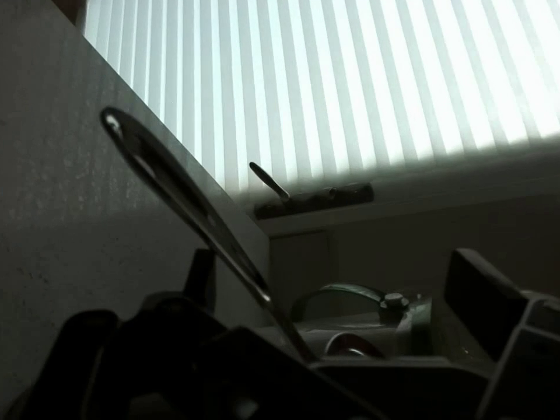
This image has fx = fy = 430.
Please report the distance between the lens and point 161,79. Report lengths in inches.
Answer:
About 46.2in from the camera.
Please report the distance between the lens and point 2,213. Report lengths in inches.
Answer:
About 8.6in from the camera.
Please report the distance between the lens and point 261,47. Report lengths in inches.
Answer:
About 43.4in from the camera.
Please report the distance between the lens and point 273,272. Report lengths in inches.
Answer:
About 30.9in from the camera.
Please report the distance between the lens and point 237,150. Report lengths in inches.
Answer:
About 39.8in from the camera.
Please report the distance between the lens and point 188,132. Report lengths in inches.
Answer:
About 42.3in from the camera.
